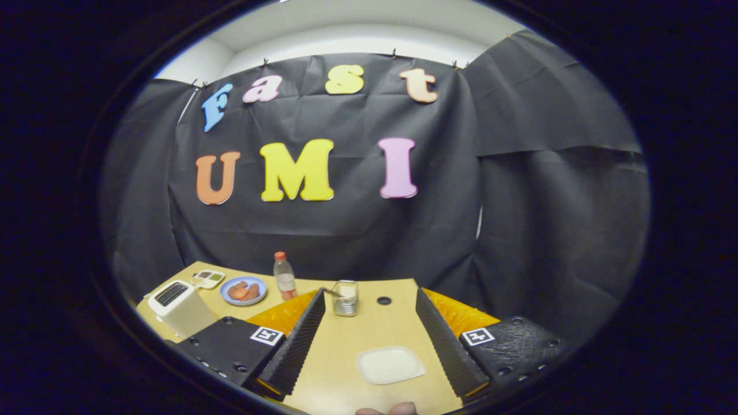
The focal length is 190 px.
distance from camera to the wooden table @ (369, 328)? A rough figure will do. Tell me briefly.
The camera is 44 centimeters from the wooden table @ (369, 328).

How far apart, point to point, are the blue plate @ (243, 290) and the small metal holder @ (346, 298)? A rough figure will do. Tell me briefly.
Approximately 42 centimeters.

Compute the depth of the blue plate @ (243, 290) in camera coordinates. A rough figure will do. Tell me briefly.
Roughly 52 centimeters.

